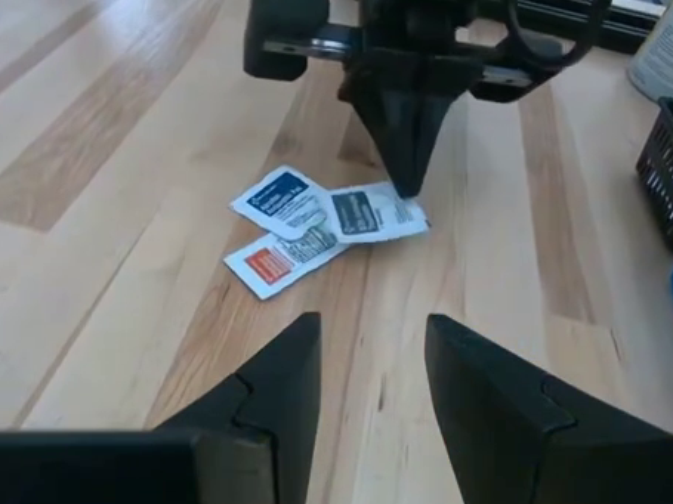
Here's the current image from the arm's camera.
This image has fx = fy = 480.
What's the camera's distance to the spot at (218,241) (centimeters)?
25.7 centimeters.
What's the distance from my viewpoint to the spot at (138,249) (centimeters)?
24.5 centimeters.
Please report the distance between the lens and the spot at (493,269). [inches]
10.9 inches.
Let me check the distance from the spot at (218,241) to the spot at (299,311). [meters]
0.060 meters.
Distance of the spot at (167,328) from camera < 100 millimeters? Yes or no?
No.
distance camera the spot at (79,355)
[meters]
0.204 meters.
